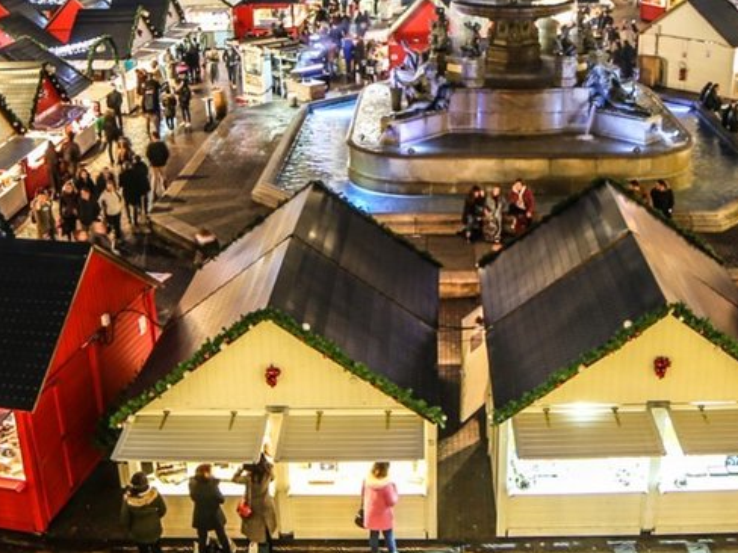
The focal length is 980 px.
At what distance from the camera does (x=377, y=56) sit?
97.2 feet

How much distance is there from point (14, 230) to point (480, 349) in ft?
33.5

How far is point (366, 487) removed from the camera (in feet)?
32.3

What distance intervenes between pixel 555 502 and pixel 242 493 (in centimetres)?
317

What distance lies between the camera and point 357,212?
40.6 feet

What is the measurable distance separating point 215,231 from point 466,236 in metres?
4.66

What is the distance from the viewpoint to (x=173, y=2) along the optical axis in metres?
30.7

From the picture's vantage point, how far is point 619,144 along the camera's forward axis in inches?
775

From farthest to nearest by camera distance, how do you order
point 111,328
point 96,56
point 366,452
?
1. point 96,56
2. point 111,328
3. point 366,452

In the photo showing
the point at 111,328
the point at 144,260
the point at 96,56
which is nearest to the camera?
the point at 111,328

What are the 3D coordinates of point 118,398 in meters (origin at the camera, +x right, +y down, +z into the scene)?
(-2.82, 1.33, 11.66)

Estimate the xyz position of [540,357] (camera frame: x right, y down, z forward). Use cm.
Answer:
(173, 76, 985)

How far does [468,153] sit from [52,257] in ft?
35.2

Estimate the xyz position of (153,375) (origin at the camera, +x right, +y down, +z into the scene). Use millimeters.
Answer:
(-2125, 938, 10165)

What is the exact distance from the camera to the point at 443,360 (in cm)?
1371

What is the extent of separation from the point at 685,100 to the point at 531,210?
10.4 metres

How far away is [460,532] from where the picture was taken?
10.5 metres

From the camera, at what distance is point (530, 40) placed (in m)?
21.6

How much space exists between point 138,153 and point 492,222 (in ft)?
31.9

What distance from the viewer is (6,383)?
10.0 m

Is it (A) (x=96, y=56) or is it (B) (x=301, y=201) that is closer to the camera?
(B) (x=301, y=201)

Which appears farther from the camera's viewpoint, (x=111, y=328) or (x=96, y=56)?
(x=96, y=56)
